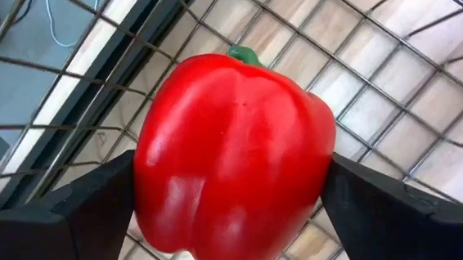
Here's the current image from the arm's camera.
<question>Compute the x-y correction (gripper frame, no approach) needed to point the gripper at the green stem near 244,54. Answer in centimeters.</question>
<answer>Right: 0.7 centimeters and up: 4.1 centimeters</answer>
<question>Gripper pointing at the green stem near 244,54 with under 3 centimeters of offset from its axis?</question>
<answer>No</answer>
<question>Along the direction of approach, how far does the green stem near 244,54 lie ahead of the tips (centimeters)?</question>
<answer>2.1 centimeters</answer>
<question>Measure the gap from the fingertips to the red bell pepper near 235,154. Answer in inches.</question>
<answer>1.1 inches</answer>
